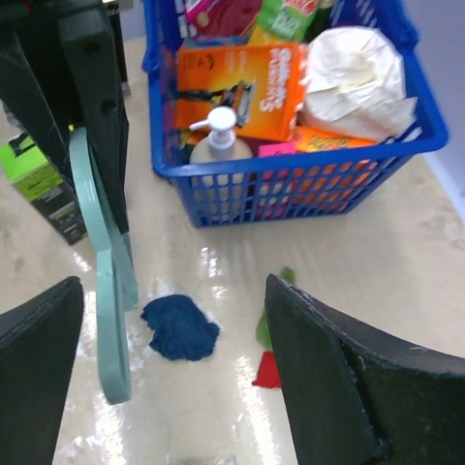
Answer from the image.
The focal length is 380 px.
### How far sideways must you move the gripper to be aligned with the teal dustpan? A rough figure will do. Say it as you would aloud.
Left three centimetres.

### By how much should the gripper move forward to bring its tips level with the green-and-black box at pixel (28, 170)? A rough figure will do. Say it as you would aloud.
Twenty-four centimetres.

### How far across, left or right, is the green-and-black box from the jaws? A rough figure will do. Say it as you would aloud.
Left sixteen centimetres.

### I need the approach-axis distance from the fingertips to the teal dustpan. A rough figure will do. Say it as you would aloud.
Two centimetres.

